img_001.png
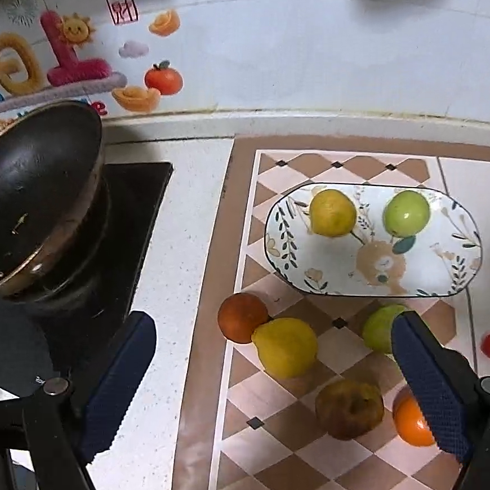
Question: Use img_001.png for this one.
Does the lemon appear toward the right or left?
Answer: right

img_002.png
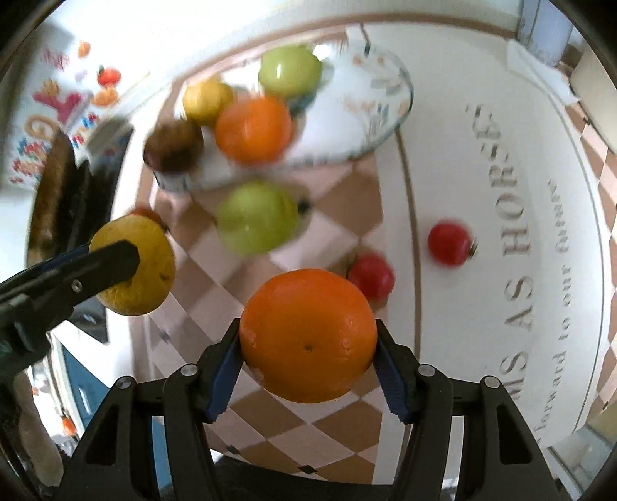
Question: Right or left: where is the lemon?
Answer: left

